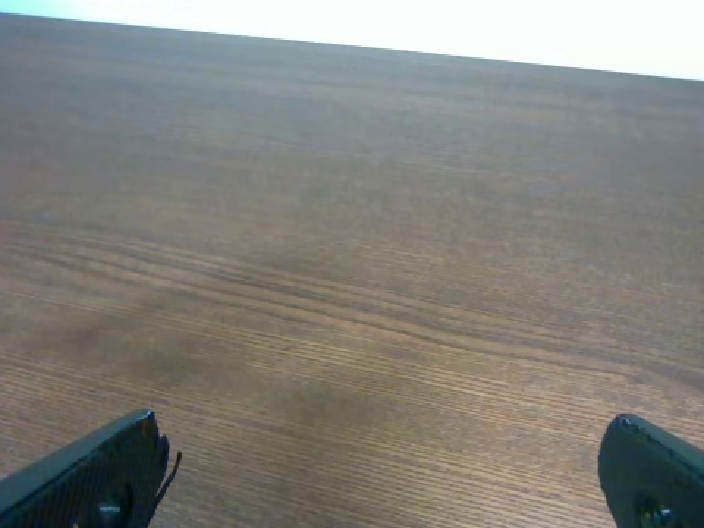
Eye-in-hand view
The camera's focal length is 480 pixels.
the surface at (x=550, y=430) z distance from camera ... 232 mm
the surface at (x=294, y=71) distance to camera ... 538 mm
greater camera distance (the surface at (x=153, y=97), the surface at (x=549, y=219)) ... The surface at (x=153, y=97)
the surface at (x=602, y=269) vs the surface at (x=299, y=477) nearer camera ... The surface at (x=299, y=477)
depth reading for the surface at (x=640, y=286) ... 296 mm
